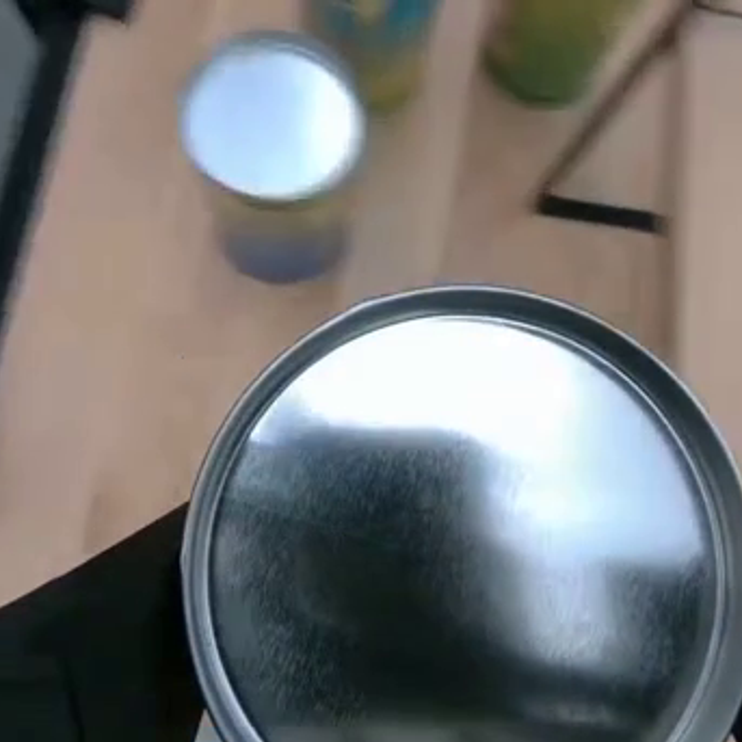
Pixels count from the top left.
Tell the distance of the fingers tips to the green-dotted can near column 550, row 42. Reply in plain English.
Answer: The Euclidean distance from the gripper fingertips to the green-dotted can near column 550, row 42 is 291 mm.
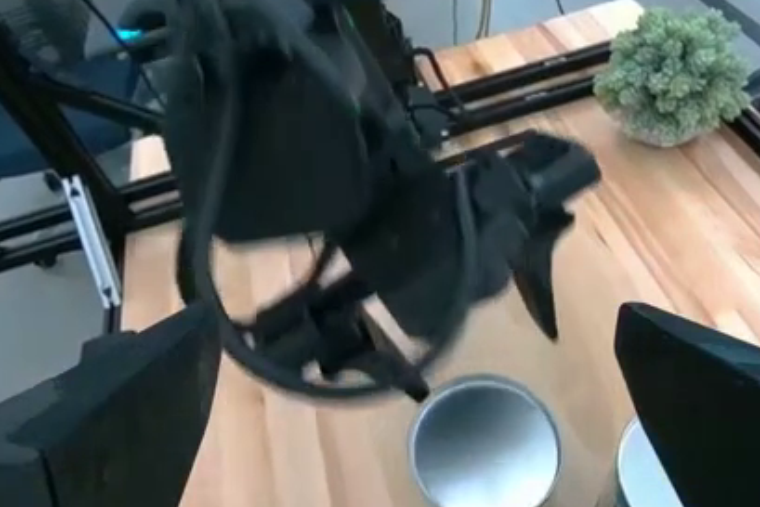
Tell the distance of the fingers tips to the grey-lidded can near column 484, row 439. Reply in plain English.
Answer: The Euclidean distance from the gripper fingertips to the grey-lidded can near column 484, row 439 is 229 mm.
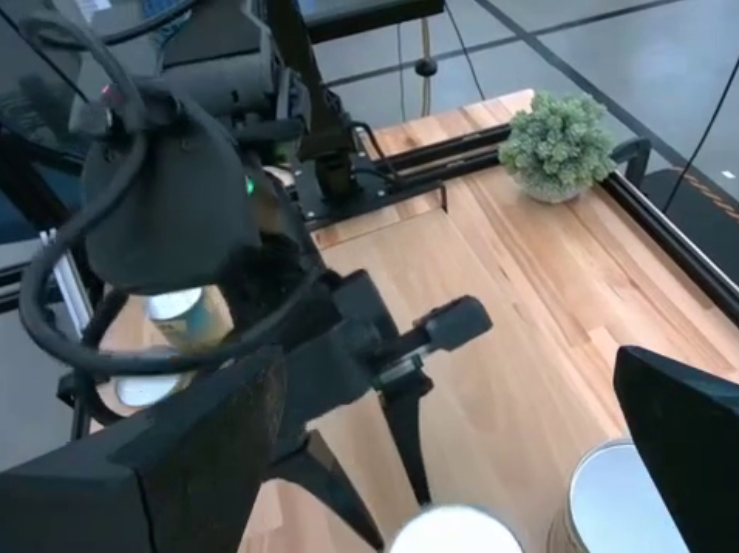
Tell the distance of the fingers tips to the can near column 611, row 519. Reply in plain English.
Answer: The Euclidean distance from the gripper fingertips to the can near column 611, row 519 is 162 mm.
